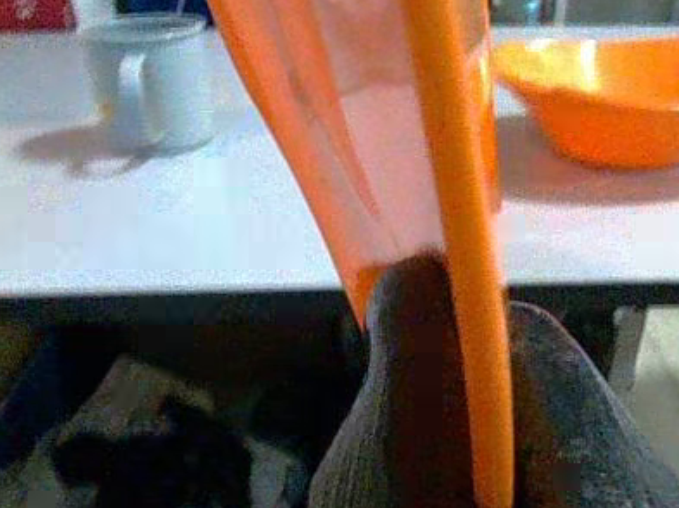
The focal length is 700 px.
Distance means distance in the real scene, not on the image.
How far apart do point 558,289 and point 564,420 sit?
248 millimetres

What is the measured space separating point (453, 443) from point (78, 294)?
273mm

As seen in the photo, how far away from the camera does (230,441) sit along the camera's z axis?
0.78 meters

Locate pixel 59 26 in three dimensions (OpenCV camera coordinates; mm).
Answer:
(-351, -287, 937)

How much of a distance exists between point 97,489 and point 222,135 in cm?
44.1

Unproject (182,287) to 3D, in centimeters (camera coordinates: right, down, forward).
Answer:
(-6.5, 1.5, 29.9)

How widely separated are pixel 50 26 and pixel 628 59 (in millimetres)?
738

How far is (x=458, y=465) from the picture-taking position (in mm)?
59

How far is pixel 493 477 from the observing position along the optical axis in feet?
0.19

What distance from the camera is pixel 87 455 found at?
754 millimetres

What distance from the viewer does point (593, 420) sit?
0.06 m

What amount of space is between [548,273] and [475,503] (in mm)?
260

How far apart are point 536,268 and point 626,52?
26.5cm

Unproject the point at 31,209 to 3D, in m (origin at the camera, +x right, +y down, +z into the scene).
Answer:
(-0.165, -0.023, 0.397)

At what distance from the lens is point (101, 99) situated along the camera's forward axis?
1.596 feet

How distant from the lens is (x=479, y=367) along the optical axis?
0.06 meters

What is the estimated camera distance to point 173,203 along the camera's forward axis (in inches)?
15.23

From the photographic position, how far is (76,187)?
41.8 centimetres
